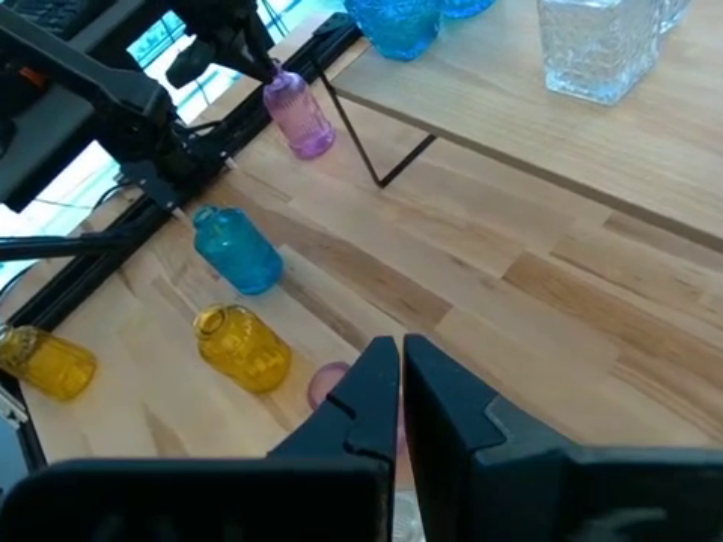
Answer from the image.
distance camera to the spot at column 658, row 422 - 33.9 centimeters
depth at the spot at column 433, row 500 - 7.8 centimeters
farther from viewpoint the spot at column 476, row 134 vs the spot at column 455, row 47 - the spot at column 455, row 47
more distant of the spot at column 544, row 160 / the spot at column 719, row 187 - the spot at column 544, row 160
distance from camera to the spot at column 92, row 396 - 56.5 centimeters
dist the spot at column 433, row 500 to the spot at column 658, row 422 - 33.3 centimeters
